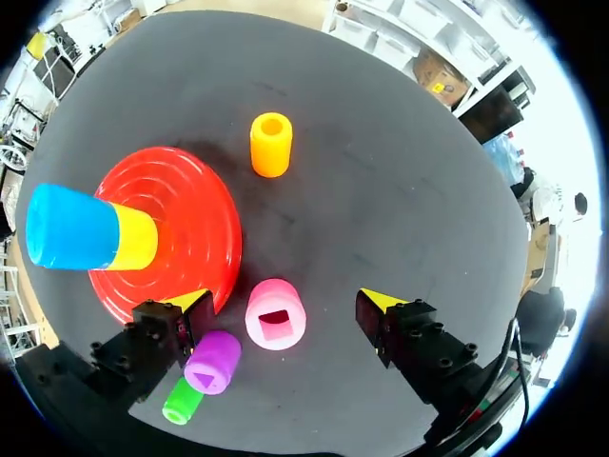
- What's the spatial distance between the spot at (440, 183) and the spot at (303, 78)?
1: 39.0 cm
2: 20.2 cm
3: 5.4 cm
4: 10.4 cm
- 2: 20.2 cm
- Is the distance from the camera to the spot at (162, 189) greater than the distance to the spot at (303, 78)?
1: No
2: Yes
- 1: No
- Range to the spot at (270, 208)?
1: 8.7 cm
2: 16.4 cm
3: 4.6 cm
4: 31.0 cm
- 2: 16.4 cm
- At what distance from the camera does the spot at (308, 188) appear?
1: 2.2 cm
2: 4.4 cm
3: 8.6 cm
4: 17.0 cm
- 4: 17.0 cm
